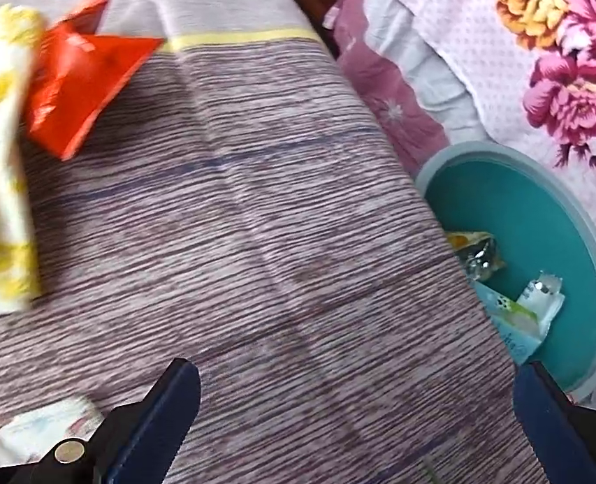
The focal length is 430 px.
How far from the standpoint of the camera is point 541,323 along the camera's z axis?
0.360 metres

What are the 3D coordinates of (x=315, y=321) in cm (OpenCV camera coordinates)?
(0.7, 3.4, 18.1)

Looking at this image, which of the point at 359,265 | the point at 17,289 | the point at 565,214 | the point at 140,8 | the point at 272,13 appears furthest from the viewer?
the point at 565,214

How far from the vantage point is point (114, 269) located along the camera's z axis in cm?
16.9

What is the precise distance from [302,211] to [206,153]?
0.055 metres

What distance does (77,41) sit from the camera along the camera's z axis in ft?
0.492

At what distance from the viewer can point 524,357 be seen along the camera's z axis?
1.085 feet

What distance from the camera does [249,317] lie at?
175mm

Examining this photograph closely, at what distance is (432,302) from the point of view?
20.0cm

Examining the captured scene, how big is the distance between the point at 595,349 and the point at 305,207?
29.0cm

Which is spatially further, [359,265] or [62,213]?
[359,265]

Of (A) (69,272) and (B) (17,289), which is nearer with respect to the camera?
(B) (17,289)

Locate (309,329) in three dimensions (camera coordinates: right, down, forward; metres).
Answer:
(0.004, 0.037, 0.179)

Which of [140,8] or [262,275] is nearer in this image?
[262,275]

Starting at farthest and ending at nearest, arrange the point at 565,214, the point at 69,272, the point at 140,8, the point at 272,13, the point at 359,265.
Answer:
the point at 565,214 → the point at 272,13 → the point at 140,8 → the point at 359,265 → the point at 69,272

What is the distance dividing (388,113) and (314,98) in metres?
0.448

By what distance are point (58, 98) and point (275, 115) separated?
0.380ft

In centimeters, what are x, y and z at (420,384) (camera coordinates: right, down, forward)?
(5.4, 6.4, 18.0)

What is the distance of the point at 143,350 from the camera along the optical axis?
0.158 meters

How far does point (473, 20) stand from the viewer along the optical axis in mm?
437

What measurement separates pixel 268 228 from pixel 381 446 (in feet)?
0.354

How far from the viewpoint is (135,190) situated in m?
0.187

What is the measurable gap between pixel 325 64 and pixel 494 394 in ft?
0.703
